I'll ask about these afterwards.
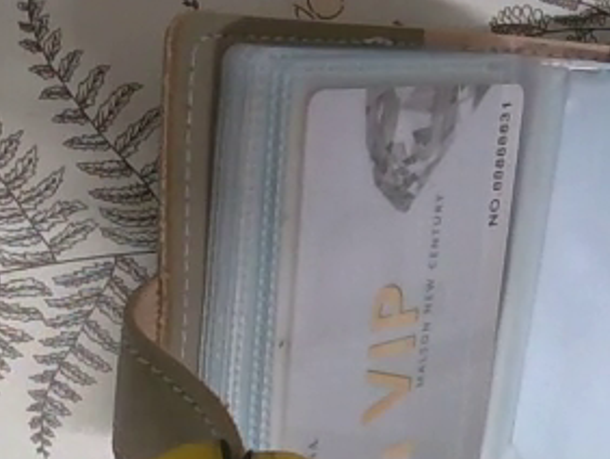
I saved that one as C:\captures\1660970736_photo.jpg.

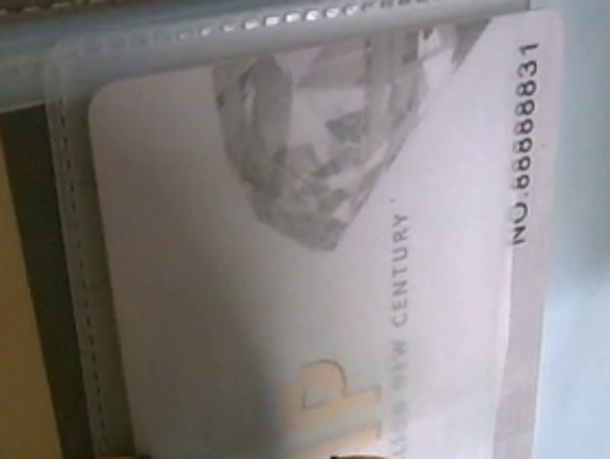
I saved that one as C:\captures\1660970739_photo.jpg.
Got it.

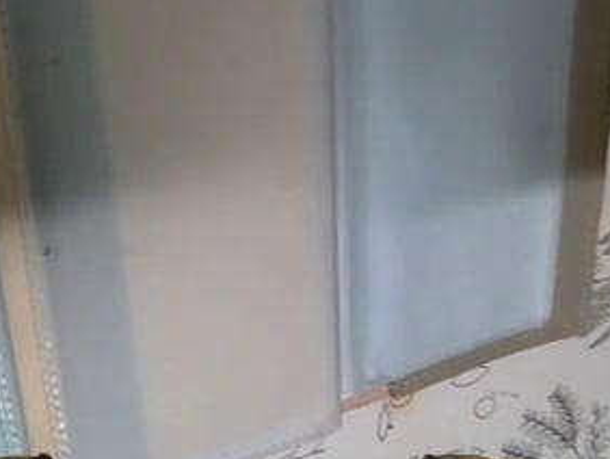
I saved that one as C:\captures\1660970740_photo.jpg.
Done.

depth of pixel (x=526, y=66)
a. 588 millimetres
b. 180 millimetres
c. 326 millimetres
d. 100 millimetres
b.

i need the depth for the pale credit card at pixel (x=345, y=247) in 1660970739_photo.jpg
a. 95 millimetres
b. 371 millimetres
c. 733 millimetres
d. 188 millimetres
a.

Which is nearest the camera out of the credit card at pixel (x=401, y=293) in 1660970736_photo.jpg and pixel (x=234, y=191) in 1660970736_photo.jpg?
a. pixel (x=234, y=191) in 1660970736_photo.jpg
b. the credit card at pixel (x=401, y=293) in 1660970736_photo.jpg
a.

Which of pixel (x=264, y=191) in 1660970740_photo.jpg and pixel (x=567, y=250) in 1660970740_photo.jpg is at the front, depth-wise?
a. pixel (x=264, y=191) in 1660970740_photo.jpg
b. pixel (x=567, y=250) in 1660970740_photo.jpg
a.

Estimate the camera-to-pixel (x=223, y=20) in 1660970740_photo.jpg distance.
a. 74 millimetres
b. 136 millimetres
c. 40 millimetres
b.

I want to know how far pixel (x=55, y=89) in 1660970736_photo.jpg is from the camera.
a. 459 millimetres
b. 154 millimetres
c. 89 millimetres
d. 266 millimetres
b.

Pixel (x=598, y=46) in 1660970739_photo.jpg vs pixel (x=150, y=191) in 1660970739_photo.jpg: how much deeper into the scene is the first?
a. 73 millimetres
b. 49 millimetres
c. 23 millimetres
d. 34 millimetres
d.

